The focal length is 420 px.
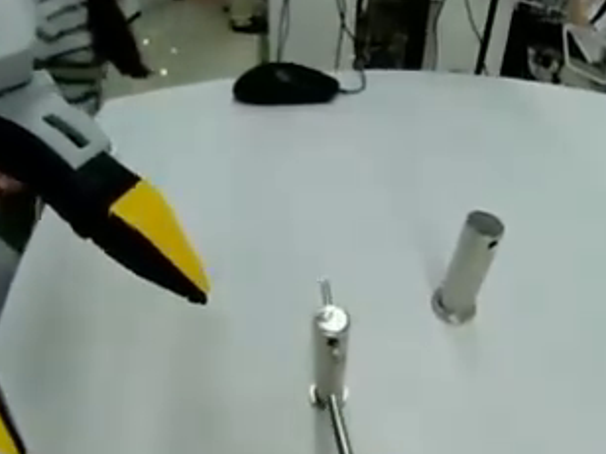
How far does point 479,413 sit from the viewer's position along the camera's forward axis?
17.5 cm

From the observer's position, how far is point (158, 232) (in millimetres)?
138

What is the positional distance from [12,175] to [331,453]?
0.185m

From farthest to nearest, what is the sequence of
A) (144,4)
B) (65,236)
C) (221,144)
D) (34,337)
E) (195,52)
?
(144,4), (195,52), (221,144), (65,236), (34,337)

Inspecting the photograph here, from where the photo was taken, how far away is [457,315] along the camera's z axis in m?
0.214

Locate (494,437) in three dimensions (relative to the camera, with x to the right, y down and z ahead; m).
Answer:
(0.091, 0.098, 0.165)

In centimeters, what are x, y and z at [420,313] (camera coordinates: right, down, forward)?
(6.5, 4.8, 22.3)

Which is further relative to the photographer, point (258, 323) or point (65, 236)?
point (65, 236)

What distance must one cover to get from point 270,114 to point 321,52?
1.641 meters

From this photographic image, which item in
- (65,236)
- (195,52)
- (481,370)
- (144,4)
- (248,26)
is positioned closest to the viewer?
(481,370)

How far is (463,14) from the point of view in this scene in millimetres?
1692

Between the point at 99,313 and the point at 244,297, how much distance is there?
0.092m

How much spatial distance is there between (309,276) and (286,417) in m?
0.090

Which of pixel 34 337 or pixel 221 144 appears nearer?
pixel 34 337

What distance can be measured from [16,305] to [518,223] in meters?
0.365

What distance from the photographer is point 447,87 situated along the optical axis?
1.558 ft

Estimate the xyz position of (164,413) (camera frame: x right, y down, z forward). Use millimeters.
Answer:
(-70, 88, 181)

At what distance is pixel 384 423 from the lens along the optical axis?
0.175 metres

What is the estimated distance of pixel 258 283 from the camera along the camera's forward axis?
24.3cm

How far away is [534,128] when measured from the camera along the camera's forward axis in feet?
1.329

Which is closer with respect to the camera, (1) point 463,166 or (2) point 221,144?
(1) point 463,166

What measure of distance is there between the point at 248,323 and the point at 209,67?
278.4 cm

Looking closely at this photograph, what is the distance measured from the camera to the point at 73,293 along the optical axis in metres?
0.241
